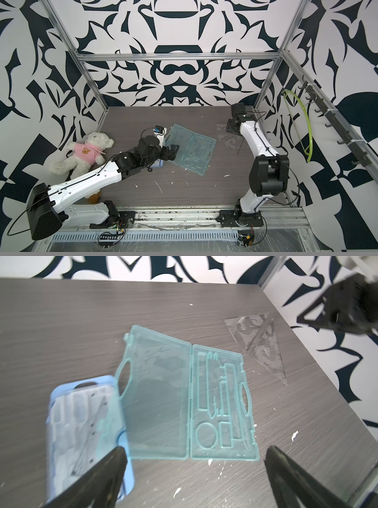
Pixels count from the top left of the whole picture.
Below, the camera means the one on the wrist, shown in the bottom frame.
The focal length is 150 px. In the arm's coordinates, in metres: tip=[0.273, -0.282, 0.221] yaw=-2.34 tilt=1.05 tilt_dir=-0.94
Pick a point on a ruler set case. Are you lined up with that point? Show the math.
Ruler set case: pixel (184, 400)
Where the gripper would land if lowered vertically: (160, 466)
Offset right in the image ≈ 0.041 m
Offset up in the image ≈ 0.120 m
Image right, in the arm's axes = (cos(yaw), sin(yaw)) = (cos(-2.34), sin(-2.34)) = (-0.696, -0.718)
Image up, in the arm's axes = (-sin(yaw), cos(yaw)) = (0.718, -0.696)
Move = offset right · image right + offset up · image up = 0.041 · (-0.696, -0.718) + 0.120 · (0.718, -0.696) = (0.058, -0.113) m
Goal = tip + move = (0.273, -0.282) + (0.058, -0.113) = (0.331, -0.395) m
Distance to move = √(0.058² + (-0.113)²) = 0.127 m
Lined up (within 0.02 m)? 0.127 ≥ 0.02, so no
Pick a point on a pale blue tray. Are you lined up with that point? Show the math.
Pale blue tray: pixel (81, 427)
Where the gripper would land if lowered vertically: (160, 466)
Offset right in the image ≈ -0.132 m
Offset up in the image ≈ 0.049 m
Image right, in the arm's axes = (cos(yaw), sin(yaw)) = (cos(-2.34), sin(-2.34)) = (-0.696, -0.718)
Image up, in the arm's axes = (-sin(yaw), cos(yaw)) = (0.718, -0.696)
Move = offset right · image right + offset up · image up = -0.132 · (-0.696, -0.718) + 0.049 · (0.718, -0.696) = (0.127, 0.061) m
Goal = tip + move = (0.273, -0.282) + (0.127, 0.061) = (0.400, -0.221) m
Distance to move = √(0.127² + 0.061²) = 0.141 m
Lined up (within 0.02 m)? 0.141 ≥ 0.02, so no
